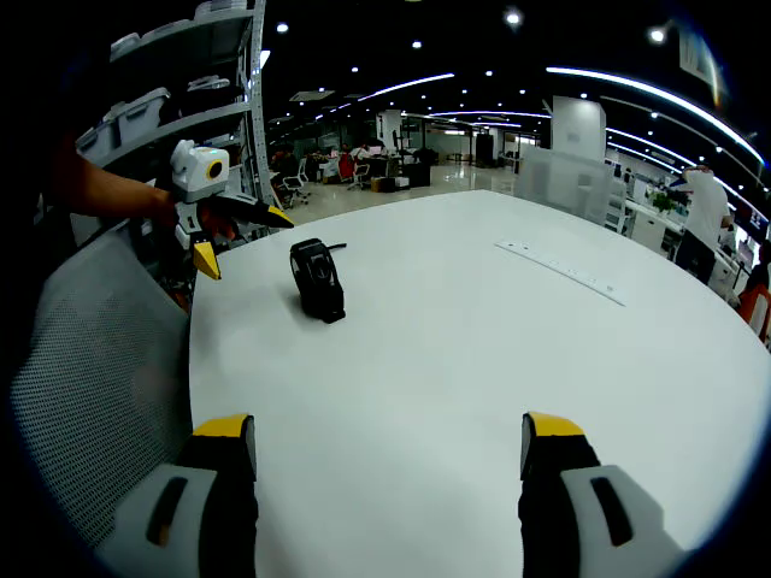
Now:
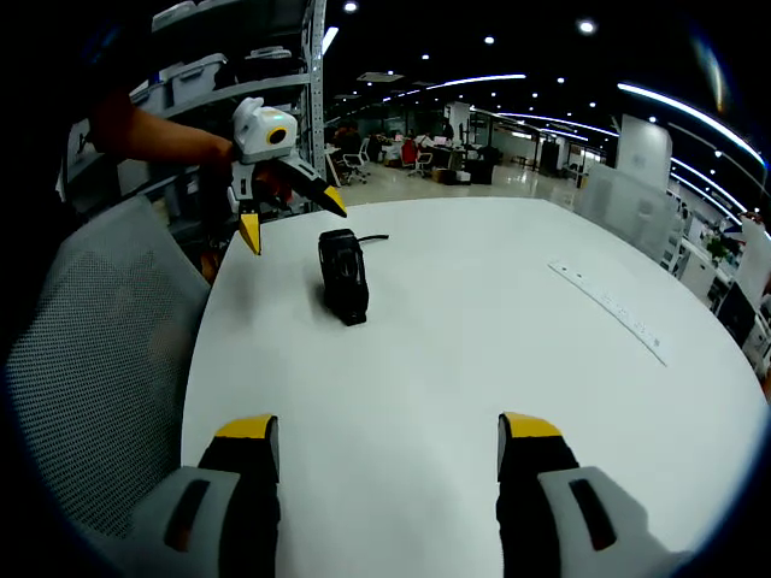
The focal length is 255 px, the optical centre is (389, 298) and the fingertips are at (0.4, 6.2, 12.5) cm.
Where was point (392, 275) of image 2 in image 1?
[358, 276]
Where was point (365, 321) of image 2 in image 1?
[344, 316]
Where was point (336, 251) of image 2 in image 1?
[310, 257]
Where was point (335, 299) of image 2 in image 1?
[312, 302]
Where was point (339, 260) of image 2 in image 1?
[313, 265]
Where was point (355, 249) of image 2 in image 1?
[326, 254]
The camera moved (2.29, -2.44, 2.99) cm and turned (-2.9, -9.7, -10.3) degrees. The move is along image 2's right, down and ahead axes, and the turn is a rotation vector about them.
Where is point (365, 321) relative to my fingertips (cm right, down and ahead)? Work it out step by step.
In image 1: (344, 316)
Lens distortion: small
Without the rotation = (344, 316) rotated by (2.9, 9.7, 10.3) degrees = (386, 299)
Parallax in y = 299 − 321 = -22 px
Pixels from centre = 299 − 298 = 1 px
Depth = (focal length × move down − pixels from centre × move ahead) / parallax = (255 × (-2.44) − 1 × 2.99) / (-22) = (-622.2 − 2.99) / (-22) = -625.19 / (-22) = 28.4 cm
Right of the camera = (x − centre x) × depth / focal length = (365 − 389) × 28.4 / 255 = -2.7 cm
Down from the camera = (y − centre y) × depth / focal length = (321 − 298) × 28.4 / 255 = 2.6 cm
From the fingertips = (right, down, depth) − fingertips = (-2.7, 2.6, 28.4) − (0.4, 6.2, 12.5) = (-3.1, -3.6, 15.9) cm
Is that point where the fingertips would close? no
